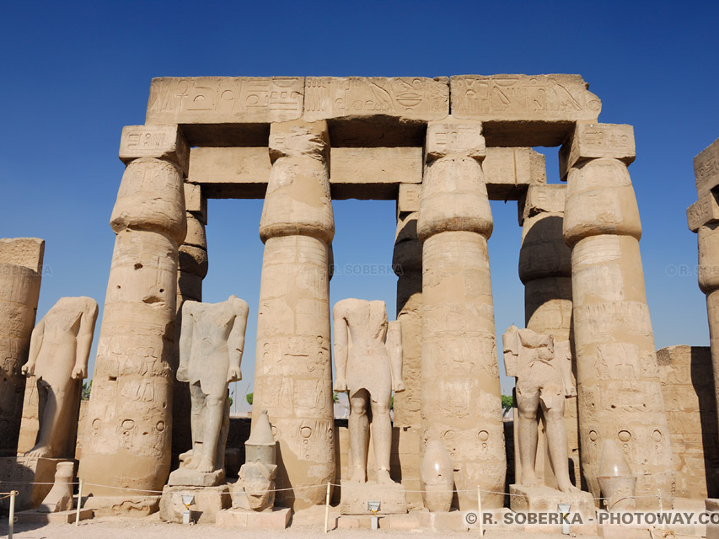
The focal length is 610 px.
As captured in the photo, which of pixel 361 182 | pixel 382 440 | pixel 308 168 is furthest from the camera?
pixel 361 182

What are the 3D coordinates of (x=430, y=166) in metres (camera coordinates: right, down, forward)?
(1.23, -1.79, 10.52)

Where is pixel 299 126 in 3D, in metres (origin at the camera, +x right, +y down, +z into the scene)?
(-1.06, -2.52, 10.69)

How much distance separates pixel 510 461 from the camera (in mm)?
12464

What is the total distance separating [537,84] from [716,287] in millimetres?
5826

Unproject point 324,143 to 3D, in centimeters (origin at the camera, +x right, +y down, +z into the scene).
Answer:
(-63, -223, 1074)

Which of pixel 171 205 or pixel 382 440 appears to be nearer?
pixel 382 440

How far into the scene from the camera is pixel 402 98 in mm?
10961

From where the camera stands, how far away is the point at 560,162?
11.6 meters

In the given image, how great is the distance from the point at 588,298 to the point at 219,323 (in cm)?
590

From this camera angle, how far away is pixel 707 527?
24.0 ft

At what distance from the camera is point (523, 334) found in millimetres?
9213

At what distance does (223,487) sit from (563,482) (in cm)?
478

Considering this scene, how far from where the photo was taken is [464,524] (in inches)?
310

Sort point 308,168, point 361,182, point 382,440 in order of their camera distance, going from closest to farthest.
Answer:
point 382,440 → point 308,168 → point 361,182

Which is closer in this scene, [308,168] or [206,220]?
[308,168]

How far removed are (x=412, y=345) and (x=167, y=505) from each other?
7.48 m

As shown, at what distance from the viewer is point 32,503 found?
28.4 ft

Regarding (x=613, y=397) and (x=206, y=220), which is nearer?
(x=613, y=397)

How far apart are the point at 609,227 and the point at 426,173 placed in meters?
3.19

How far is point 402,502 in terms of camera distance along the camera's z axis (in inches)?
320

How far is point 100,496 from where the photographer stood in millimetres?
8873

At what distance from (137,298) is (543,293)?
8514 millimetres
